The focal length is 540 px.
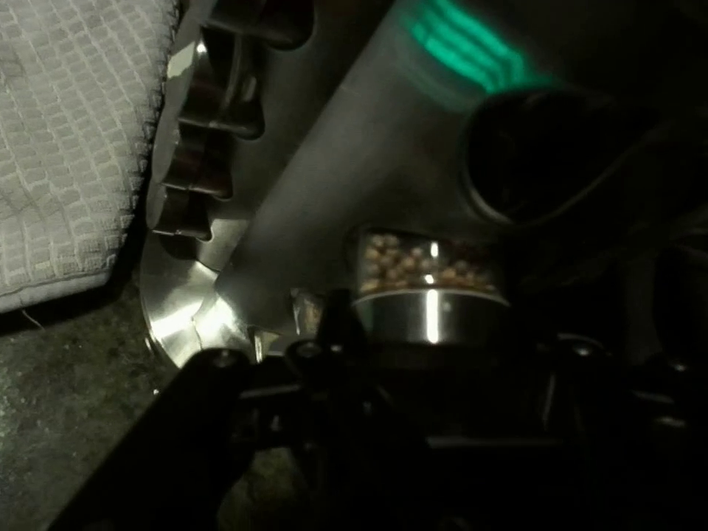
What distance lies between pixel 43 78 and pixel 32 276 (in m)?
0.161

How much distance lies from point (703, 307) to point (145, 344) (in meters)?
0.363

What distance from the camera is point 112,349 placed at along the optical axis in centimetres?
33.1

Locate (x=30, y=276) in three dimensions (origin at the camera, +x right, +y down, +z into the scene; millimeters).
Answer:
(-181, 6, 292)

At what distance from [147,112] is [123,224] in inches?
3.29

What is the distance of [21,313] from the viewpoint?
0.317 meters

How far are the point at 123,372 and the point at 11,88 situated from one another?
0.210 m

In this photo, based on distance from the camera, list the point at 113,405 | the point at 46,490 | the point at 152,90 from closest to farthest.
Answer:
1. the point at 46,490
2. the point at 113,405
3. the point at 152,90

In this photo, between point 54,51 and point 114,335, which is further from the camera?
point 54,51

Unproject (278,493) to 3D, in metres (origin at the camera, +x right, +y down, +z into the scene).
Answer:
(-0.048, 0.146, 0.342)

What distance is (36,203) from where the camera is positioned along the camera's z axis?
0.314 meters

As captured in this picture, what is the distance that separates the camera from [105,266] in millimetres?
316

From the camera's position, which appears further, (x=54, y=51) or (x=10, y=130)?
(x=54, y=51)

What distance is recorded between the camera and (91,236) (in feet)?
1.021

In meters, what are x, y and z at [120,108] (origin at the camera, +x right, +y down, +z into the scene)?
(-0.156, -0.105, 0.353)

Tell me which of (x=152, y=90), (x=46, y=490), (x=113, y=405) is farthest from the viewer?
(x=152, y=90)

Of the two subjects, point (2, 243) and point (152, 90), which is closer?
point (2, 243)

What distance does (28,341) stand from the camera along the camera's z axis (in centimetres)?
31.3

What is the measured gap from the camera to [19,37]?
0.370m

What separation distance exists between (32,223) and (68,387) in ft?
0.333

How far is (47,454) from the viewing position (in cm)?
29.8

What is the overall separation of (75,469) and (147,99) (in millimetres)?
239

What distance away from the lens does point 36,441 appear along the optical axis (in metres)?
0.298
